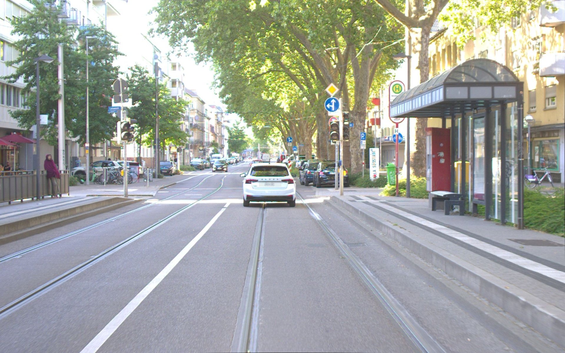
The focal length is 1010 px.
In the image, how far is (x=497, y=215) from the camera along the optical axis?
20.0m

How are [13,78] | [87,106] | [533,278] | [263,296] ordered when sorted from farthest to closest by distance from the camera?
1. [87,106]
2. [13,78]
3. [263,296]
4. [533,278]

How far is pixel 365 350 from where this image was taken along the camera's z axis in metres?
8.11

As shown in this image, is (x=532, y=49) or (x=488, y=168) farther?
(x=532, y=49)

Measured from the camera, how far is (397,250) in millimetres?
15878

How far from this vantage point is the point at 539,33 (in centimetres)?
6103

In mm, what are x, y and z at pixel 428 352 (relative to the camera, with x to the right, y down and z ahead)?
(1202, 1451, 8204)

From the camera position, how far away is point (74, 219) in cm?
2379

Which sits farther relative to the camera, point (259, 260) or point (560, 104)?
point (560, 104)

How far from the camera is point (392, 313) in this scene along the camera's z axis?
9995 millimetres

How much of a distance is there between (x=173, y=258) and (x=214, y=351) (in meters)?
7.44

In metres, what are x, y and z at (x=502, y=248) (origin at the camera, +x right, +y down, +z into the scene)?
(2.99, 1.01, 13.60)

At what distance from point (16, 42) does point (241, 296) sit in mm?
55020

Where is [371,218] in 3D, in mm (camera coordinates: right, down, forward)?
(2049, 1012, 22740)

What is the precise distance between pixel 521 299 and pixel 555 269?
98.4 inches

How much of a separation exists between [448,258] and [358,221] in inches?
440

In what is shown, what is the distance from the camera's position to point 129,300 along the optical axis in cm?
1084

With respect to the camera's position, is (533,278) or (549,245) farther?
(549,245)

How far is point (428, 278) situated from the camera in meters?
12.7

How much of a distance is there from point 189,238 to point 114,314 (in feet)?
30.6

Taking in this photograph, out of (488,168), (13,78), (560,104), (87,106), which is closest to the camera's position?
(488,168)

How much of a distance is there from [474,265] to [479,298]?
1379mm

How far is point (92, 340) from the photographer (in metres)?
8.39
